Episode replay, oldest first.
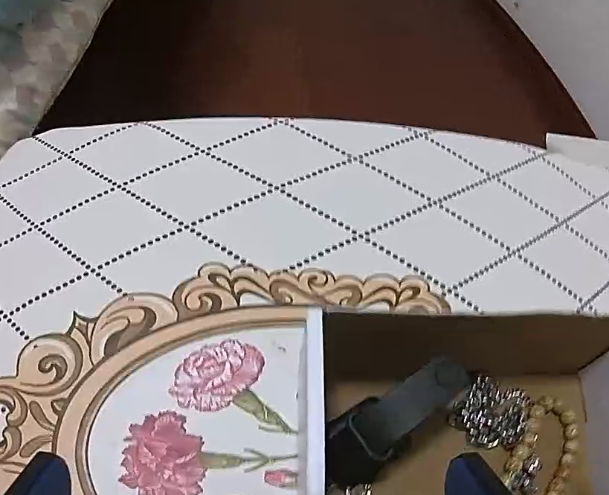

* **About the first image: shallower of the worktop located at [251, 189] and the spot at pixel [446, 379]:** the spot at pixel [446, 379]
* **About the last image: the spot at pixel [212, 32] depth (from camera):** 120.9 centimetres
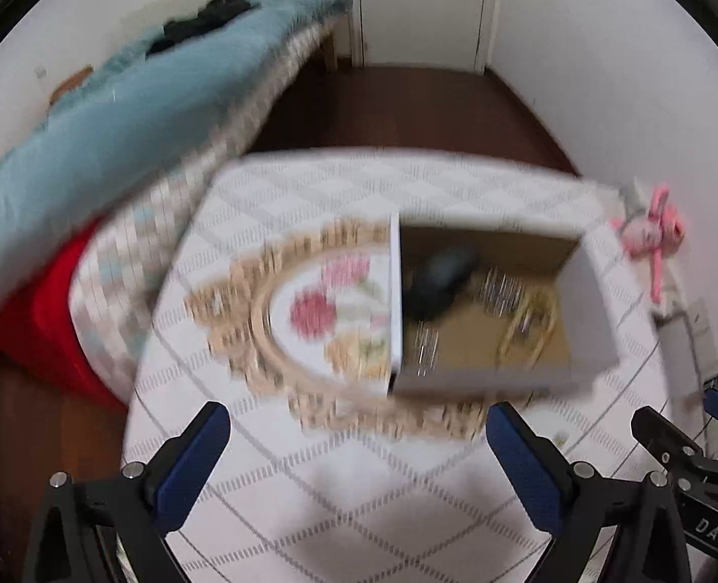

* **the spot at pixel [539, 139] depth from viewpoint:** 120.5 centimetres
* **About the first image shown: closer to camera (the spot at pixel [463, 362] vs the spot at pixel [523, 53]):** the spot at pixel [463, 362]
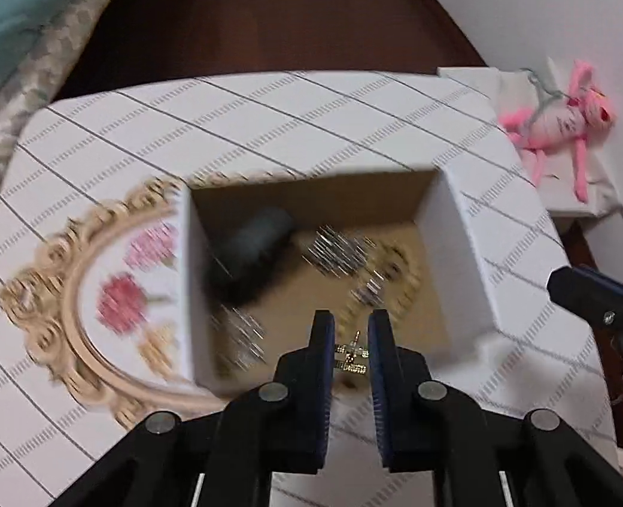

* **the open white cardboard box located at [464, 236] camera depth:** 21.4 centimetres
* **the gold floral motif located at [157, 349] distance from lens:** 23.5 centimetres
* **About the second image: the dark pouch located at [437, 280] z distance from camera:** 22.0 centimetres
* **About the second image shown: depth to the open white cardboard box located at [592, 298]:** 20.4 centimetres
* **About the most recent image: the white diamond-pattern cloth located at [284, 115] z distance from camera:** 33.1 centimetres
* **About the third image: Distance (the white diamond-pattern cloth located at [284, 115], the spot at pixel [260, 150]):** 4.8 centimetres
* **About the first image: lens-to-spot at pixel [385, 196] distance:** 29.3 centimetres
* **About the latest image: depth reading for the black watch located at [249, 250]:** 21.7 centimetres
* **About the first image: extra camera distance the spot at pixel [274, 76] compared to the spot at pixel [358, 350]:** 89.9 centimetres
